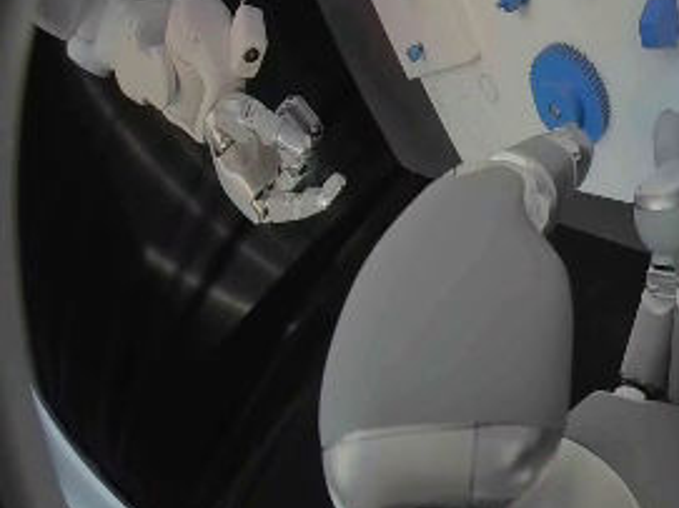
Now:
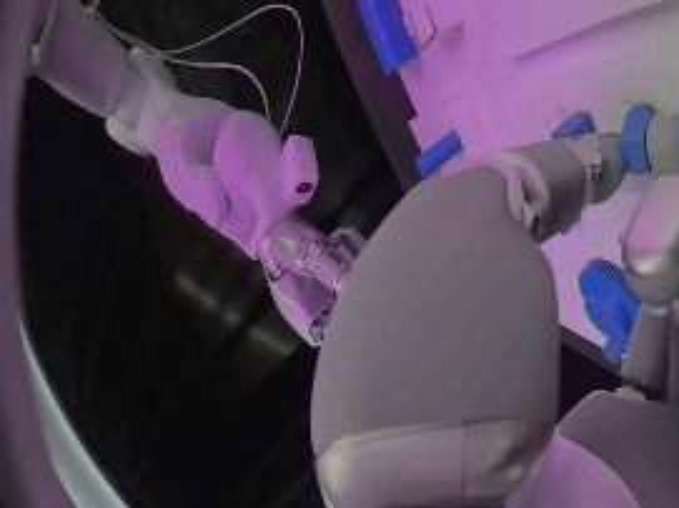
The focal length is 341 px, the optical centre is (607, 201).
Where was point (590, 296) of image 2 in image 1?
[539, 91]
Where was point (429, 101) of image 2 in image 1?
out of view
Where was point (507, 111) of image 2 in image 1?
out of view
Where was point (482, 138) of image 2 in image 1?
out of view
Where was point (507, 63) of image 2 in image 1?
out of view
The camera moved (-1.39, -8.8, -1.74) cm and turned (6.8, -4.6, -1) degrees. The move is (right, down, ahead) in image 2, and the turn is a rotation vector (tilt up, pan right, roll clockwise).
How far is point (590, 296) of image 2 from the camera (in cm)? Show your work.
Match in image 1: (539, 91)
Lens distortion: too large to triangulate
Depth ≈ 24.5 cm
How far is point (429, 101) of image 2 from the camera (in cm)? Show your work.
Match in image 1: out of view, so can't triangulate
Depth ≈ 29.3 cm
